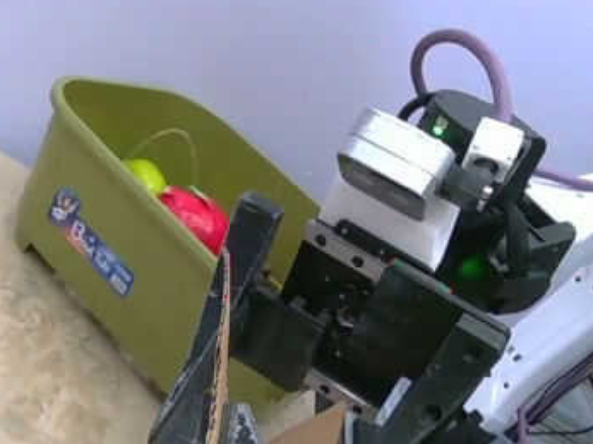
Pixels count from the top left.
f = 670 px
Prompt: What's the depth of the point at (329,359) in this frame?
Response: 13.8 inches.

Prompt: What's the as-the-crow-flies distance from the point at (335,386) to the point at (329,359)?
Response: 0.6 inches.

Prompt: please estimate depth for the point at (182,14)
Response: 31.6 inches.

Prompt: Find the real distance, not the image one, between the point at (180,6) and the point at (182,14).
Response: 0.4 inches.

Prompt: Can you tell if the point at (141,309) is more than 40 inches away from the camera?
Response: Nope.

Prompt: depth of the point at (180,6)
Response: 31.5 inches.

